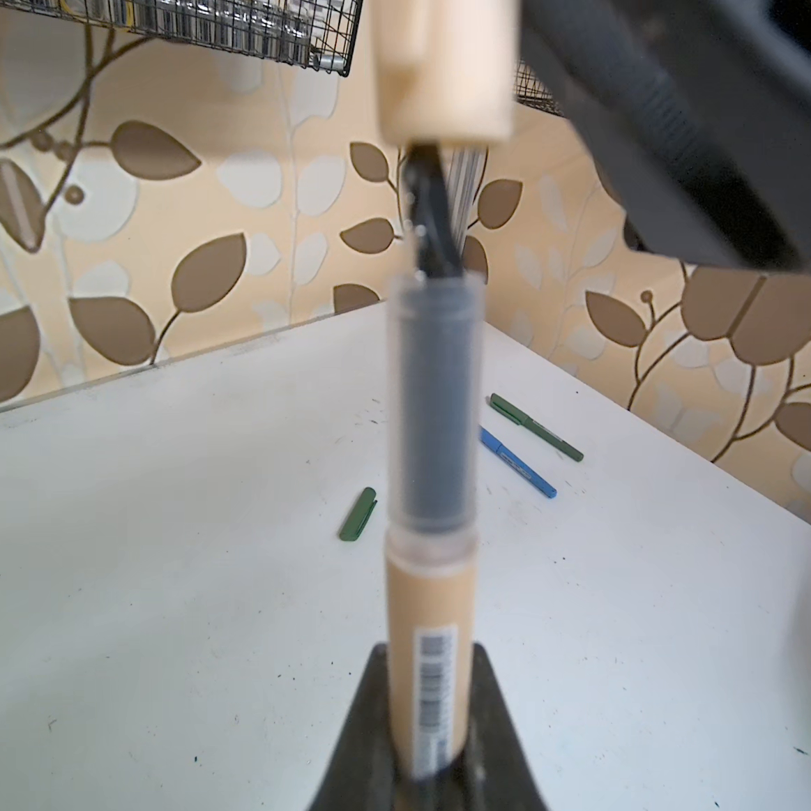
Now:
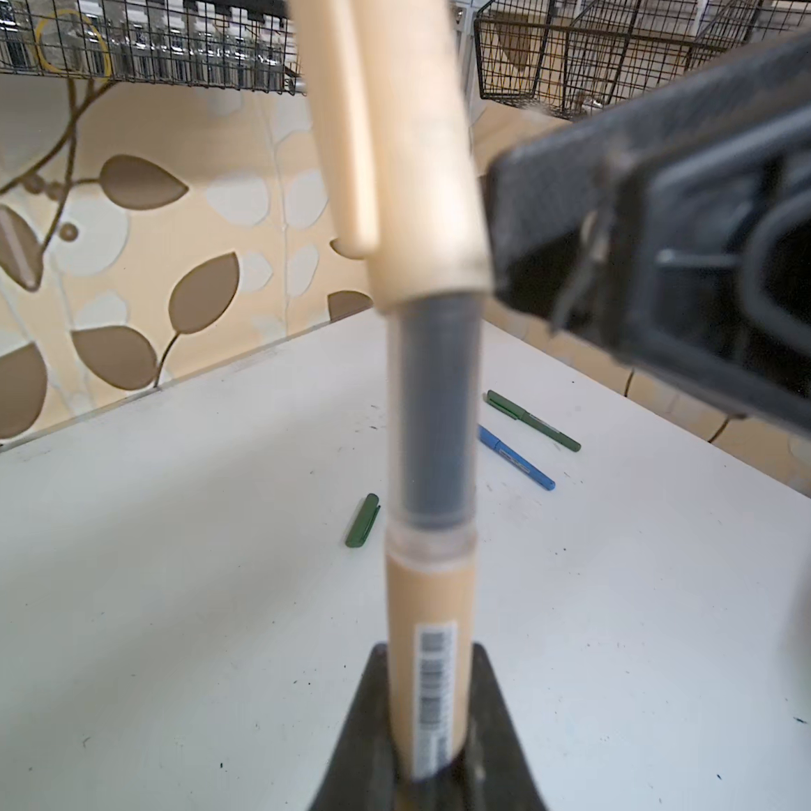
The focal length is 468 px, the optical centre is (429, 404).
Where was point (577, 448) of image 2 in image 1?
[580, 458]
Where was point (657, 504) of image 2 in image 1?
[659, 520]
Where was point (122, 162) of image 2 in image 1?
[135, 128]
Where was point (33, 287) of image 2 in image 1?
[33, 248]
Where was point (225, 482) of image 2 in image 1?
[218, 464]
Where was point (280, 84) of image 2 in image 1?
[305, 58]
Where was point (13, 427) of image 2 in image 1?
[0, 393]
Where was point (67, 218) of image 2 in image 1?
[74, 180]
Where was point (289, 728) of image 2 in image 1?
[270, 724]
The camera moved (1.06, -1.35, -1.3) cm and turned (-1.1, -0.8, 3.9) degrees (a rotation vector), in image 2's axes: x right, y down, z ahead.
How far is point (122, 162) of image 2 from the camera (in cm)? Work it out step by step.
Same point in image 1: (135, 128)
Lens distortion: small, but non-square pixels can throw off triangulation
Depth ≈ 46.7 cm
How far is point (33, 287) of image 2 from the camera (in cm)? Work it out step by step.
Same point in image 1: (33, 248)
Lens distortion: small, but non-square pixels can throw off triangulation
Depth ≈ 46.0 cm
